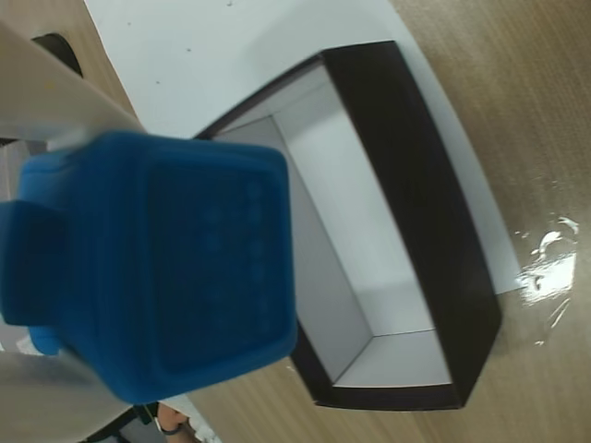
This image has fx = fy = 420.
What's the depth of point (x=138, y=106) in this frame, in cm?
Approximately 45.7 cm
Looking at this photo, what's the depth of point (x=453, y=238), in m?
Approximately 0.270 m
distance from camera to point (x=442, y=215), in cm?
Approximately 26.6 cm
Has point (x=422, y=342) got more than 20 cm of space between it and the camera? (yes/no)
Yes
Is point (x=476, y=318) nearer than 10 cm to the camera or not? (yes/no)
No
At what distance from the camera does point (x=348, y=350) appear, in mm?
Approximately 367 mm
